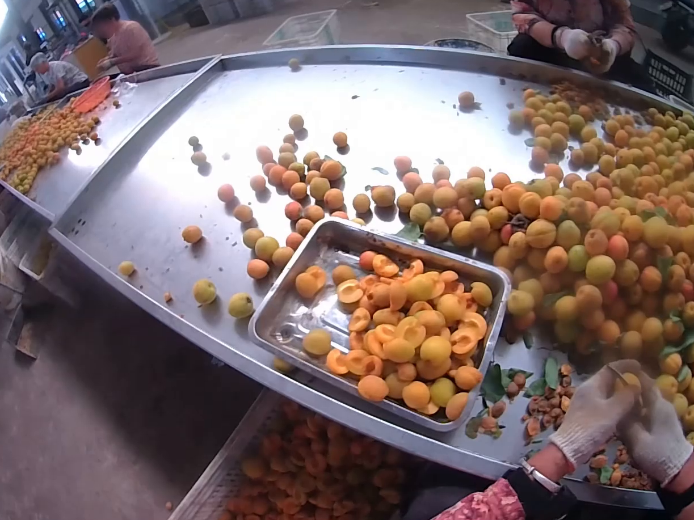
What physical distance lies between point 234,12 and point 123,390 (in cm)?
427.7

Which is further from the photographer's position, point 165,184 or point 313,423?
point 165,184

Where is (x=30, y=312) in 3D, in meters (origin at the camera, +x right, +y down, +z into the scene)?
(-1.660, 0.301, 1.264)

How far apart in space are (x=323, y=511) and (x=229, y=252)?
1.861ft

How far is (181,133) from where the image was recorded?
106.5cm

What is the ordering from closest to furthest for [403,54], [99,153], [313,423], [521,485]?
[521,485]
[313,423]
[403,54]
[99,153]

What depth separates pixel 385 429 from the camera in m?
0.408

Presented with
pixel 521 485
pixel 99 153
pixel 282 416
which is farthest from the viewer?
pixel 99 153

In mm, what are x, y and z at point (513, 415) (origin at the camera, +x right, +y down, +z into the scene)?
(242, 221, 424)

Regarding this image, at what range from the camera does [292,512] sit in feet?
1.827

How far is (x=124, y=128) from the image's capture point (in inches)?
48.27

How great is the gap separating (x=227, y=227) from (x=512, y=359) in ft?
2.050

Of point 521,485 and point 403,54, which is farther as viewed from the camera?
point 403,54

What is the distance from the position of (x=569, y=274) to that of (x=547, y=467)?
299 mm

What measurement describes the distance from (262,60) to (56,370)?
158.9 cm

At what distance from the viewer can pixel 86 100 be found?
1.584 m

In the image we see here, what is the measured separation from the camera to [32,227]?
1.340 m

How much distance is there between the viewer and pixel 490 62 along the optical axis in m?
0.900

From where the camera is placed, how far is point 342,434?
605 millimetres

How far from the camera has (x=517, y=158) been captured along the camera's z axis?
2.294 ft

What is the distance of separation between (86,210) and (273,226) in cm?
76.3

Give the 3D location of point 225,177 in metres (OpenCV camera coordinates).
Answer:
(-0.320, -0.220, 0.866)

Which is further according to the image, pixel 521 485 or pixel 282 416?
pixel 282 416
